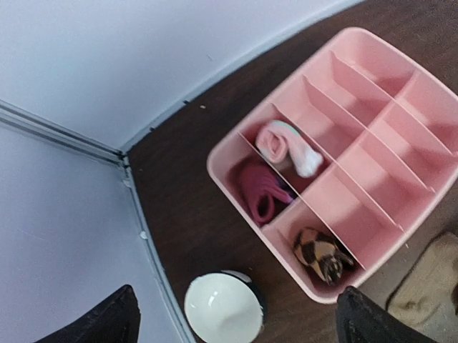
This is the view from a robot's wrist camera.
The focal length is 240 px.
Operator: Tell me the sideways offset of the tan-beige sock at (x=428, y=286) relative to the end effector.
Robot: right 266 mm
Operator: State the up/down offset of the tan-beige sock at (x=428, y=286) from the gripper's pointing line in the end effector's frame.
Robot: down 147 mm
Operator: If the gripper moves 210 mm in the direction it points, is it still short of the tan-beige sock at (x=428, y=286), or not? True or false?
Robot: false
